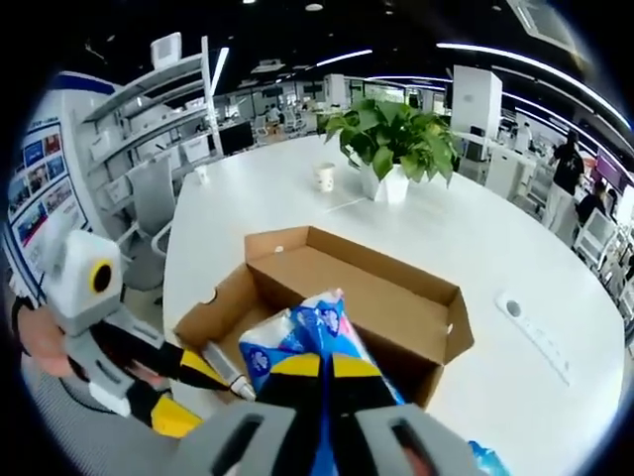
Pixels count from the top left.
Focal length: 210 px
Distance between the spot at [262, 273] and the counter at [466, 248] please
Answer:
Just about 445 millimetres.
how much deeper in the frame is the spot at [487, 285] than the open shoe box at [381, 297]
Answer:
I'd say 54 millimetres.
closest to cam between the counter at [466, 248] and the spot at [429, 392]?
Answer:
The spot at [429, 392], it seems.
